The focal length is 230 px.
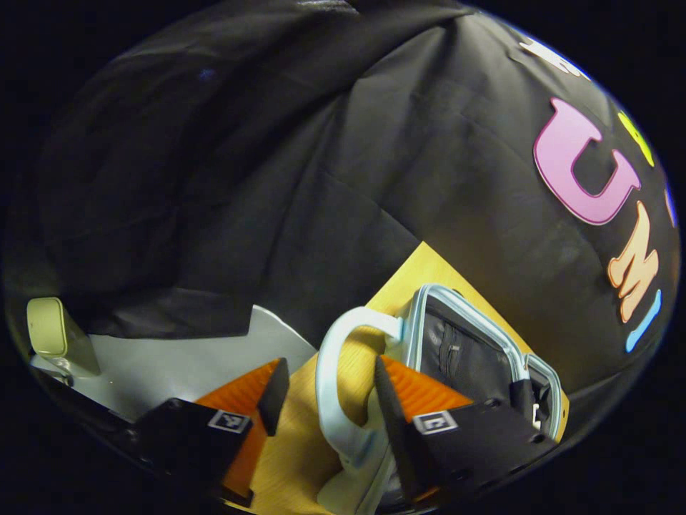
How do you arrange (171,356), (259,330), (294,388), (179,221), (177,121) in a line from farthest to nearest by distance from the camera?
(259,330) > (171,356) > (179,221) > (177,121) > (294,388)

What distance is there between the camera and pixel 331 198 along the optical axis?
0.58 metres

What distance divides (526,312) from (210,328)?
96.7cm

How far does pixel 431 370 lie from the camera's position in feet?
0.63

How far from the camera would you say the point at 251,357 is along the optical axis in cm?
69.6

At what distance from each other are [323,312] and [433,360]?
59.1 centimetres

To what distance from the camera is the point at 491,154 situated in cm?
39.2

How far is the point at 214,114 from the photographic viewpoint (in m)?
0.27

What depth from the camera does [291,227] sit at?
639 millimetres

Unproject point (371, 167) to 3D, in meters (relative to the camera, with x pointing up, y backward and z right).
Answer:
(0.252, -0.524, 0.073)

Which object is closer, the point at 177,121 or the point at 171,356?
the point at 177,121

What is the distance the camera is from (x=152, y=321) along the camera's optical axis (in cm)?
50.0

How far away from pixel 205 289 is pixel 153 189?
387 millimetres

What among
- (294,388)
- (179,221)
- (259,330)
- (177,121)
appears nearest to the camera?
(294,388)

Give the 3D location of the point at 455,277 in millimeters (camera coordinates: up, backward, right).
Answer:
(-53, -510, 276)

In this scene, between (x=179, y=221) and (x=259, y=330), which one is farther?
(x=259, y=330)

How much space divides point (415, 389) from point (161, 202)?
19.21 inches

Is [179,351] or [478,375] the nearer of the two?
[478,375]

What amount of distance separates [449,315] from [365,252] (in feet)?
1.30

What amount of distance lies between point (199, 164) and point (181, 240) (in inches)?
8.17

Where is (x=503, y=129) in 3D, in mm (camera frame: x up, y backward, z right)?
(332, -345, 370)

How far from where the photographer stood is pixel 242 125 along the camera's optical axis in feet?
1.09

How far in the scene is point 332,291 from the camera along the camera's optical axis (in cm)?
71.7
